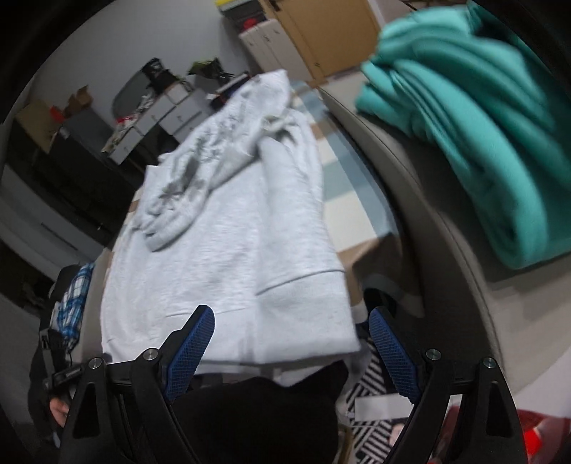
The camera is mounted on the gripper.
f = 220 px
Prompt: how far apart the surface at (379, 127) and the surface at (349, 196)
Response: 7.7 cm

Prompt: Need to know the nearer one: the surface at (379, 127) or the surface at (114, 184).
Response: the surface at (379, 127)

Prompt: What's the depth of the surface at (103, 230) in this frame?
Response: 200.3 cm

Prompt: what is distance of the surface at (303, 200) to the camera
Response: 20.0 cm

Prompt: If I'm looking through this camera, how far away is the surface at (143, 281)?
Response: 31.6 cm

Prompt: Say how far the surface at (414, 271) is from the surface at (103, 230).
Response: 304.7 cm

